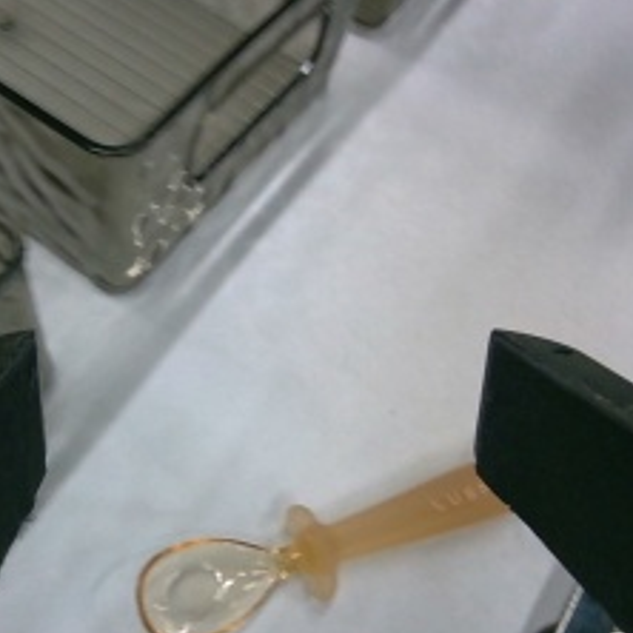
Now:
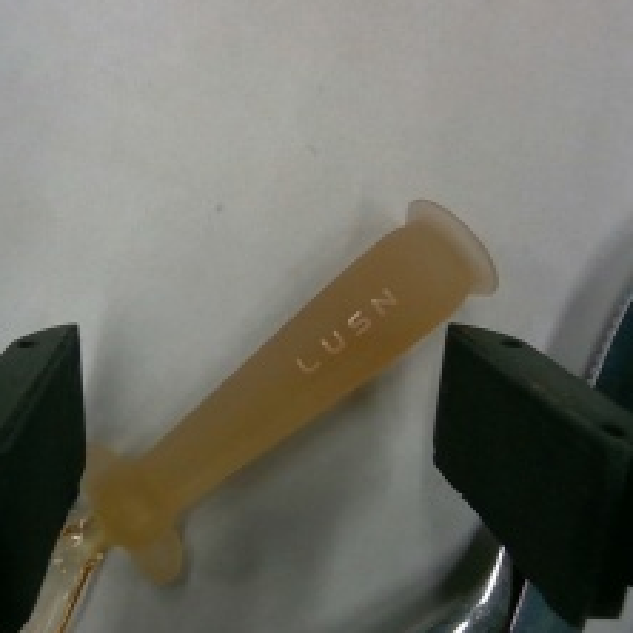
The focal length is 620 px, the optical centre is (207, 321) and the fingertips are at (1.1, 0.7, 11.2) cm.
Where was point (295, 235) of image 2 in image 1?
[432, 442]
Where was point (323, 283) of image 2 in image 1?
[444, 470]
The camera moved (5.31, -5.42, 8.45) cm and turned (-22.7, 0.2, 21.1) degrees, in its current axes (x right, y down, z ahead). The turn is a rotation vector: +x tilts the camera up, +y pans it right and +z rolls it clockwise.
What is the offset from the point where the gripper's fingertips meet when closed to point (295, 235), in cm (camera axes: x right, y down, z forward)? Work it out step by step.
In image 1: (432, 442)
Lens distortion: small
Without the rotation = (432, 442) rotated by (22.7, -0.2, -21.1) degrees = (419, 106)
Shift in y = 106 - 235 = -129 px
Pixels from centre = 106 - 321 = -215 px
Depth = (focal length * move down - pixels from centre * move ahead) / shift = (620 * (-5.42) - (-215) * 8.45) / (-129) = (-3360.4 - (-1816.75)) / (-129) = -1543.65 / (-129) = 12.0 cm
Right of the camera = (x - centre x) * depth / focal length = (295 - 207) * 12.0 / 620 = 1.7 cm
Down from the camera = (y - centre y) * depth / focal length = (235 - 321) * 12.0 / 620 = -1.7 cm
Offset = (right, down, depth) - fingertips = (1.7, -1.7, 12.0) - (1.1, 0.7, 11.2) = (0.6, -2.4, 0.8) cm
If I closed now, would that point be between the fingertips? no
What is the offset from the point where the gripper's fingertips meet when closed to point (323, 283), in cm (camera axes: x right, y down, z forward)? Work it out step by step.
In image 1: (444, 470)
Lens distortion: small
Without the rotation = (444, 470) rotated by (22.7, -0.2, -21.1) degrees = (437, 130)
Shift in y = 130 - 283 = -153 px
Pixels from centre = 130 - 321 = -191 px
Depth = (focal length * move down - pixels from centre * move ahead) / shift = (620 * (-5.42) - (-191) * 8.45) / (-153) = (-3360.4 - (-1613.95)) / (-153) = -1746.45 / (-153) = 11.4 cm
Right of the camera = (x - centre x) * depth / focal length = (323 - 207) * 11.4 / 620 = 2.1 cm
Down from the camera = (y - centre y) * depth / focal length = (283 - 321) * 11.4 / 620 = -0.7 cm
Offset = (right, down, depth) - fingertips = (2.1, -0.7, 11.4) - (1.1, 0.7, 11.2) = (1.0, -1.4, 0.2) cm
If I closed now, would that point be between the fingertips? maybe
